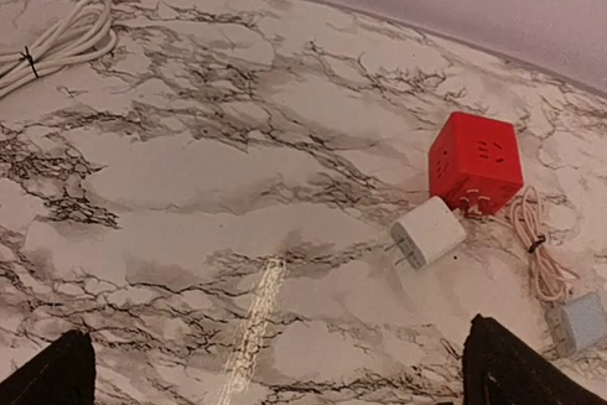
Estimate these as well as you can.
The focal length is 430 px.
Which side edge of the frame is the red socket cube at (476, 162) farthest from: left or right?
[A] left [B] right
A

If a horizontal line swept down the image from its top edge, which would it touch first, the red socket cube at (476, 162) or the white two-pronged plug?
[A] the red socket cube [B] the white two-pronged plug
A

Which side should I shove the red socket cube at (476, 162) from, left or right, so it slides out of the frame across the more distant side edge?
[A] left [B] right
B

